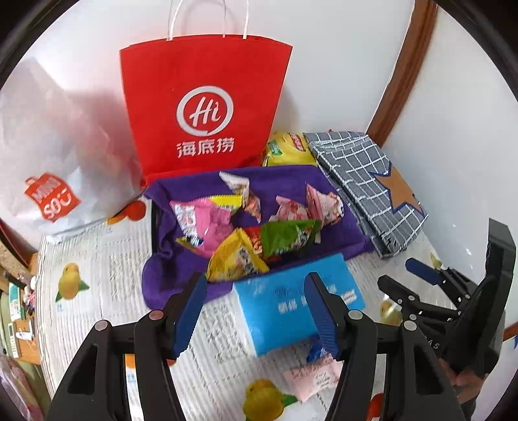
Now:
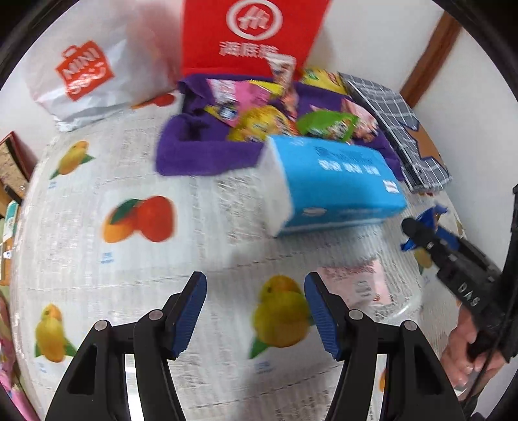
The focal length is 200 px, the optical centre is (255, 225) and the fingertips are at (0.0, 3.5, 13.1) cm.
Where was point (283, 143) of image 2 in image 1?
[245, 294]
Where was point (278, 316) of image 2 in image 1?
[261, 404]
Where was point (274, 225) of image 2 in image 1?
[248, 350]
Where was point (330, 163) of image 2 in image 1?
[287, 303]
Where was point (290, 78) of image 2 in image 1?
[248, 192]
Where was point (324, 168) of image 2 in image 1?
[281, 312]
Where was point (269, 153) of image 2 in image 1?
[236, 299]
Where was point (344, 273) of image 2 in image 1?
[306, 371]
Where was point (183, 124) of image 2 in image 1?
[158, 267]
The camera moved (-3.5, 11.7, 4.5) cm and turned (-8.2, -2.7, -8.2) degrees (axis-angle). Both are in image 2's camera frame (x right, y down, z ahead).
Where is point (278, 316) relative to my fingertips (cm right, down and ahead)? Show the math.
Same point in image 1: (261, 404)
Lens distortion: too large to triangulate
Depth: about 15.8 cm
Right of the camera: about 2.0 cm
Down from the camera: about 7.8 cm
From the fingertips = (right, down, depth) - fingertips = (2.0, 7.8, 15.8) - (0.0, 3.5, 13.1) = (2.0, 4.3, 2.7) cm
Would the fingertips close on that exact spot? no
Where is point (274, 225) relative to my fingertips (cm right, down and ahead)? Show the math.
Same point in image 1: (248, 350)
Lens distortion: too large to triangulate
Depth: about 18.3 cm
Right of the camera = (x - centre x) * depth / focal length = (274 - 255) * 18.3 / 200 = 1.7 cm
Down from the camera = (y - centre y) * depth / focal length = (225 - 225) * 18.3 / 200 = 0.0 cm
From the fingertips = (right, down, depth) - fingertips = (1.7, 0.0, 18.3) - (0.0, 3.5, 13.1) = (1.7, -3.5, 5.2) cm
Would the fingertips close on that exact spot? no
